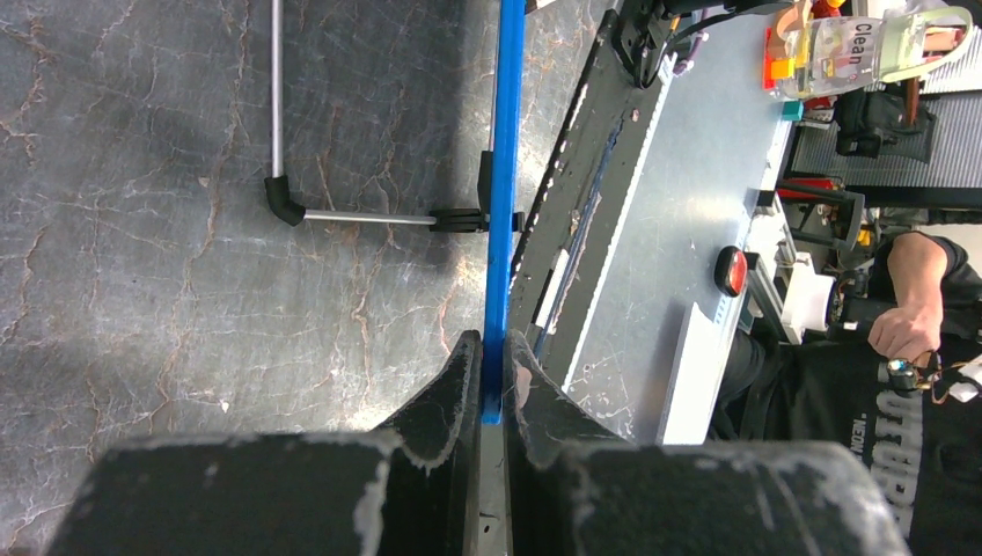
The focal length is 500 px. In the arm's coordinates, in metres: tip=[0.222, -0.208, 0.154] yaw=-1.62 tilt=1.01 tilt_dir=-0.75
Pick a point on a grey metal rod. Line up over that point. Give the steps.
Grey metal rod: at (315, 214)
Spot straight below the gripper: (282, 281)
Error right in the picture ≈ 0.019 m
Error up in the picture ≈ 0.033 m
Picture right, in the arm's axes = (cos(yaw), sin(yaw)) = (cos(-1.62), sin(-1.62)) = (-0.049, -0.999)
Picture up, in the arm's axes = (-sin(yaw), cos(yaw)) = (0.999, -0.049)
Move = error right · picture right + error up · picture up = 0.019 · (-0.049, -0.999) + 0.033 · (0.999, -0.049) = (0.032, -0.021) m
Goal = tip + move = (0.222, -0.208) + (0.032, -0.021) = (0.254, -0.229) m
Distance to move = √(0.032² + (-0.021)²) = 0.038 m
Already lined up (within 0.02 m)? 0.038 ≥ 0.02, so no
